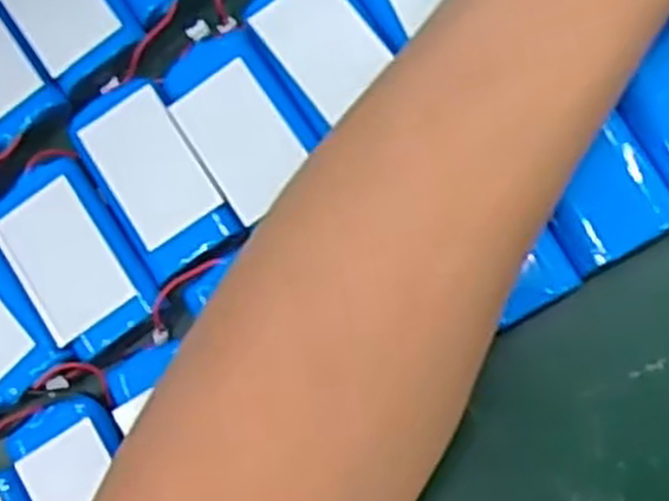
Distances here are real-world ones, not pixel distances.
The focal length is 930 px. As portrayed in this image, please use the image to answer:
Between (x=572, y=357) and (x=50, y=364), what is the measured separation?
6.82 inches

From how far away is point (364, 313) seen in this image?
230 mm

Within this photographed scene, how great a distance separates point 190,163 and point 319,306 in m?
0.100

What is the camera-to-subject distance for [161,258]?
0.310m

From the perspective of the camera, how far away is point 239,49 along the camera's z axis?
12.49 inches

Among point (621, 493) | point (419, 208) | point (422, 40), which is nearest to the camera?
point (419, 208)

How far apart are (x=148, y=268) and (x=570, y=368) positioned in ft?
0.466

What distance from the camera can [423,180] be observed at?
9.52 inches

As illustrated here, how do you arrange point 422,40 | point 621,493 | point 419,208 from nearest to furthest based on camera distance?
point 419,208, point 422,40, point 621,493

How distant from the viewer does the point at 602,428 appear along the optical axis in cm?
30.3

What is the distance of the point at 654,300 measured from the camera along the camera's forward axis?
0.305 meters

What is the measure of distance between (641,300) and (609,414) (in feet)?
0.122

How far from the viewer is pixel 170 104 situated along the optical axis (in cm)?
31.2

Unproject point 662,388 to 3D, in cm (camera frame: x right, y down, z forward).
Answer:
(10.2, 4.3, 30.2)

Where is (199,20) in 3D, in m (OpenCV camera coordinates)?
(-0.048, -0.082, 0.327)

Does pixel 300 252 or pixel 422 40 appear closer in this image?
pixel 300 252

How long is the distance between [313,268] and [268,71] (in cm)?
10.0

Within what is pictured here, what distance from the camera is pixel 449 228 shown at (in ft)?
0.790

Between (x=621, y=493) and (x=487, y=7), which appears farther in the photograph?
(x=621, y=493)

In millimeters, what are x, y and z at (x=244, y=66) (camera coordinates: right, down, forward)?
(-31, -62, 313)

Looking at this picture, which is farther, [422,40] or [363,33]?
[363,33]

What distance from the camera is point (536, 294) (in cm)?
30.1

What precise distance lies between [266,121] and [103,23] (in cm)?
7.0
